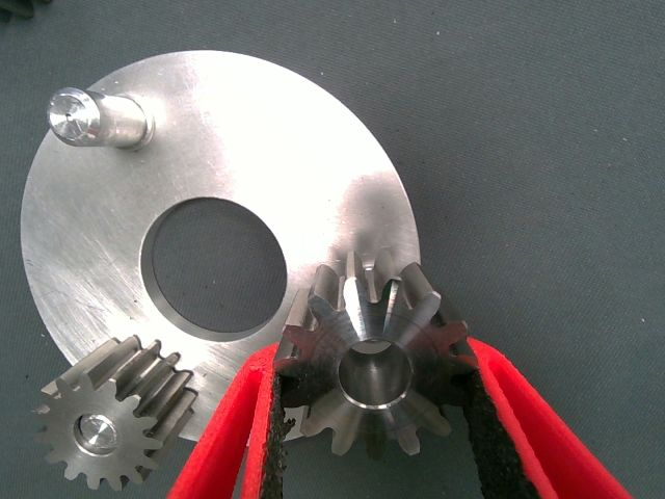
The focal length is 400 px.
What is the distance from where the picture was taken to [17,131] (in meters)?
0.136

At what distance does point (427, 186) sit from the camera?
5.08 inches

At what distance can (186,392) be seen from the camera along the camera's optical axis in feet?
0.479

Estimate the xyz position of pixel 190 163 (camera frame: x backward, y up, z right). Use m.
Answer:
(-0.128, 0.030, -0.046)

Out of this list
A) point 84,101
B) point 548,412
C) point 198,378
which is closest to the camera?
point 548,412

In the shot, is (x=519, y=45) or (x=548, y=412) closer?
(x=548, y=412)

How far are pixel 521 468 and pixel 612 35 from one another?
122 mm

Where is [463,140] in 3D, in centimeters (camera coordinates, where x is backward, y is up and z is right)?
(-12.5, 3.6, 4.0)

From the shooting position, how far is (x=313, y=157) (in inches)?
4.87

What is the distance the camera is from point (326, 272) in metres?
0.100

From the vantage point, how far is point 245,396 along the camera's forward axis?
7.9 centimetres

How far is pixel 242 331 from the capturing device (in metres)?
0.148

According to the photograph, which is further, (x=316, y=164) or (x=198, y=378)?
(x=198, y=378)

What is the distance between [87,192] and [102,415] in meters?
0.072

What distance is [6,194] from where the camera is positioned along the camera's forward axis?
142 millimetres

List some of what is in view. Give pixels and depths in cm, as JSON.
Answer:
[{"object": "gear", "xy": [373, 358], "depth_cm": 8.7}]

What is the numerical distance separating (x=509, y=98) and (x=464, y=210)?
0.036 m

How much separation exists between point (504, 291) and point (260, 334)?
85mm
